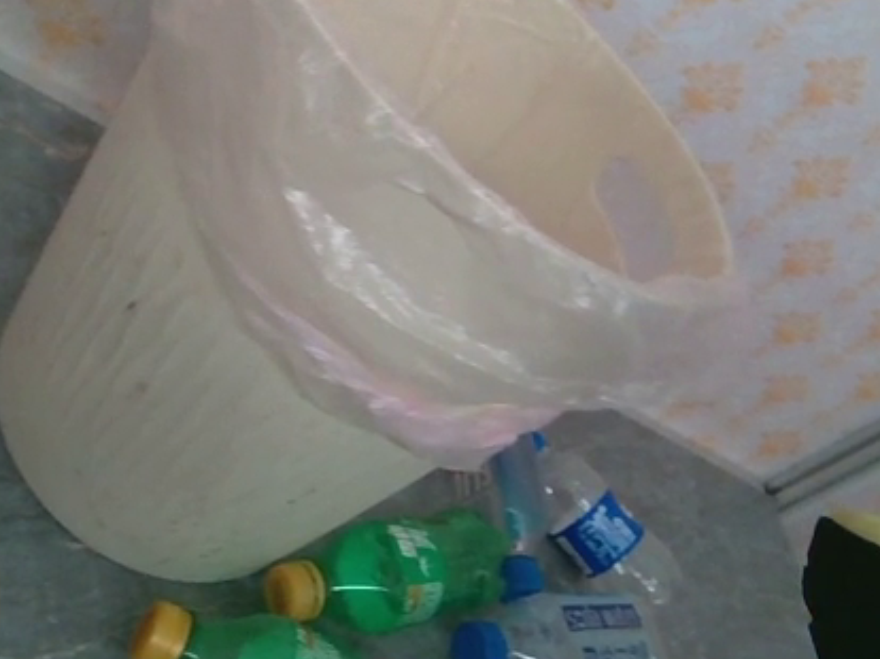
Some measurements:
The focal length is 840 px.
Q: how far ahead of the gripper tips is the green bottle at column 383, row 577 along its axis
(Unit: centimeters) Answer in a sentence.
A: The forward offset of the green bottle at column 383, row 577 from the gripper's fingertips along the gripper's axis is 26.5 centimeters.
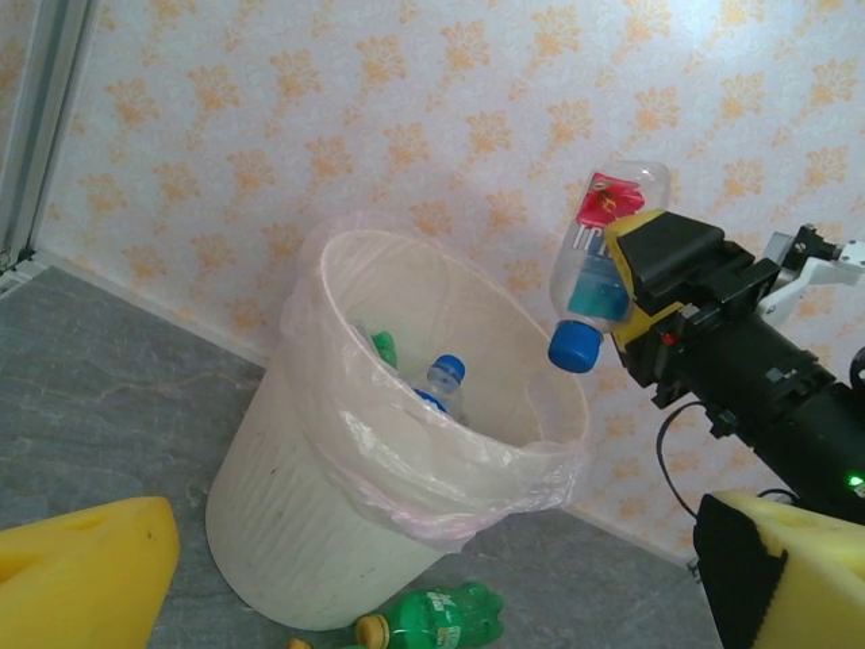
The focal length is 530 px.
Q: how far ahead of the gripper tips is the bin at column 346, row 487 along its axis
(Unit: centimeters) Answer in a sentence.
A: The forward offset of the bin at column 346, row 487 from the gripper's fingertips along the gripper's axis is 21.3 centimeters.
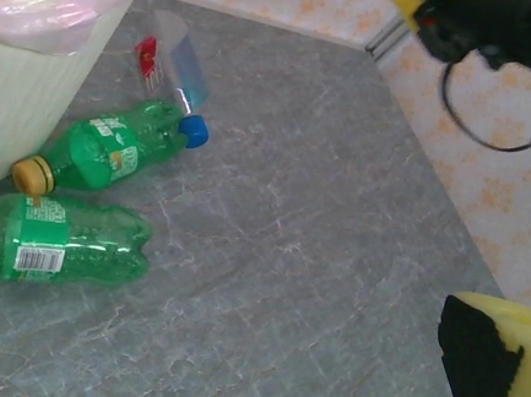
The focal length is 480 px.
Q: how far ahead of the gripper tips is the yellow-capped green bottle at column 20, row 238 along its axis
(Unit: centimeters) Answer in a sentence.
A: The forward offset of the yellow-capped green bottle at column 20, row 238 from the gripper's fingertips along the gripper's axis is 18.7 centimeters.
